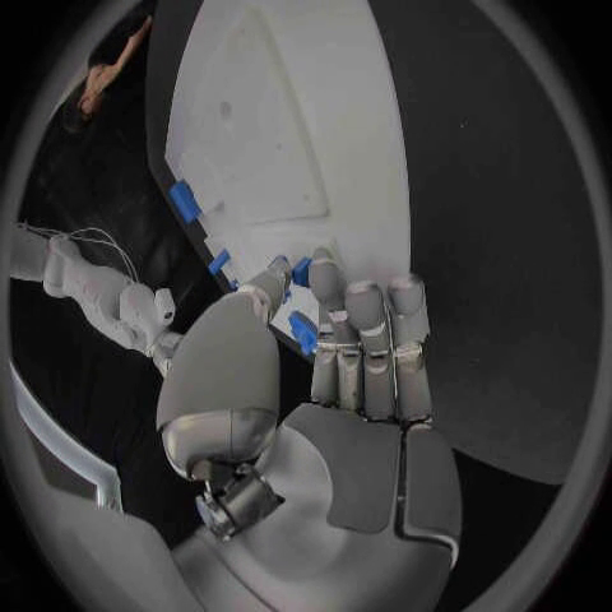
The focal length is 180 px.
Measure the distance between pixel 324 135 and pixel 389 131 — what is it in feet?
0.117

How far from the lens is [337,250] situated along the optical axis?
0.125 metres

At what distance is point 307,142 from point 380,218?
2.18 inches

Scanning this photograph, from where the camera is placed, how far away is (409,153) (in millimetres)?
62

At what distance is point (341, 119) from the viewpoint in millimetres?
67

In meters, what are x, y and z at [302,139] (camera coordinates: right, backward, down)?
(-0.003, -0.080, -0.075)

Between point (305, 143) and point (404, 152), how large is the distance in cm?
5.4

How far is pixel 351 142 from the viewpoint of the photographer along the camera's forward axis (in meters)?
0.073

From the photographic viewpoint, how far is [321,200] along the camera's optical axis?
0.329ft

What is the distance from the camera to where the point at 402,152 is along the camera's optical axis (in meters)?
0.063

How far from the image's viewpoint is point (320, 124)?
0.074 m

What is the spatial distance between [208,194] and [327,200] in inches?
6.20

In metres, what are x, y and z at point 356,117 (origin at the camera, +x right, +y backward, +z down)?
(0.024, -0.063, -0.074)

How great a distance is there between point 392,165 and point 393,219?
0.026m

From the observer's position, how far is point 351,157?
0.079m

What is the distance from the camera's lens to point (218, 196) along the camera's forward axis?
7.02 inches

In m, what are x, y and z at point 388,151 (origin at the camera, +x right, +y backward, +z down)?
(0.039, -0.066, -0.060)
